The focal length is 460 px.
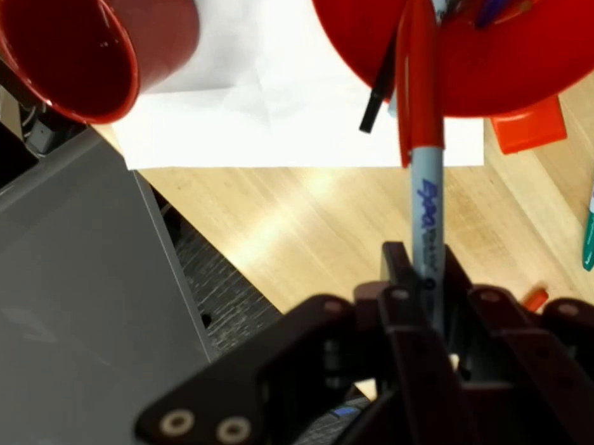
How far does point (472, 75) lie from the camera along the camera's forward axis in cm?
23.1

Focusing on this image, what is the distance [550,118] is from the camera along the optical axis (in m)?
0.25

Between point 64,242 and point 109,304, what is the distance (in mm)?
295

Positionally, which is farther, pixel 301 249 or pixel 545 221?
pixel 301 249

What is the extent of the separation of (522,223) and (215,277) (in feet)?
6.12

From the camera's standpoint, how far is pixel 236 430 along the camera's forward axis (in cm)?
8.5

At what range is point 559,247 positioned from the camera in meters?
0.32

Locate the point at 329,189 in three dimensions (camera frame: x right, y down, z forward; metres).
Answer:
(0.026, -0.026, 0.363)

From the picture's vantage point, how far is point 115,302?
148.8 cm

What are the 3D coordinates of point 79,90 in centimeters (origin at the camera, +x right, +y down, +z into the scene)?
(-13.4, -8.2, 30.2)

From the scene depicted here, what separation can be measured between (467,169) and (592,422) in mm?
259

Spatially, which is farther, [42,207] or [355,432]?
[42,207]

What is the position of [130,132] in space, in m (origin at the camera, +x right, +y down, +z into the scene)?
(-0.137, -0.074, 0.397)

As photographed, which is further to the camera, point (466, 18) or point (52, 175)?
point (52, 175)

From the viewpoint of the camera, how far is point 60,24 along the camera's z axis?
299 millimetres

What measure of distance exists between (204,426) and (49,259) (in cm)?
128.0

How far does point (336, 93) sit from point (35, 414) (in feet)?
4.22

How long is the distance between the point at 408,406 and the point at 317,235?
31.9 cm

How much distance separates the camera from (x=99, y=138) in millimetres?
1296

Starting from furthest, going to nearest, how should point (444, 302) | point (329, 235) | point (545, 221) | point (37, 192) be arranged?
1. point (37, 192)
2. point (329, 235)
3. point (545, 221)
4. point (444, 302)

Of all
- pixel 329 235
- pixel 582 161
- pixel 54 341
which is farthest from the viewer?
pixel 54 341

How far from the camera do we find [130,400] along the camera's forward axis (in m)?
1.64

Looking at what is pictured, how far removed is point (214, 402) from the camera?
0.09 metres
